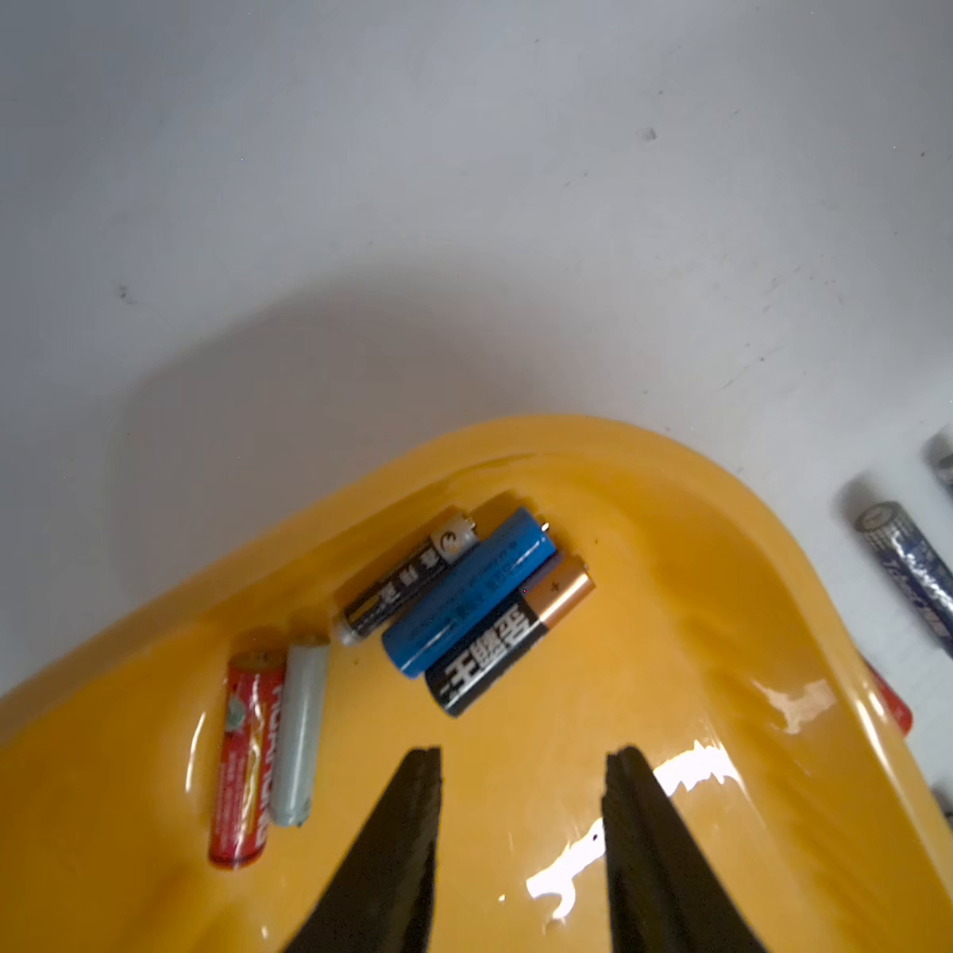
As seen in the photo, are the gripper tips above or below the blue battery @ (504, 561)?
below
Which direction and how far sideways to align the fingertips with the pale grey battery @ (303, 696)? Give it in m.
0.057 meters left
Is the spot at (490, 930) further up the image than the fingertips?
no
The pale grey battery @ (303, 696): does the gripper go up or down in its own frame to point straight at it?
down
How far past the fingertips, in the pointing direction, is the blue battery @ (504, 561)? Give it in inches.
1.9 inches
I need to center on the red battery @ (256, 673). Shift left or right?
left
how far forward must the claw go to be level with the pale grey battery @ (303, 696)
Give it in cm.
3.5 centimeters
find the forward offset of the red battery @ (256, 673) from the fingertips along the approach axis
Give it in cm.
3.5 centimeters
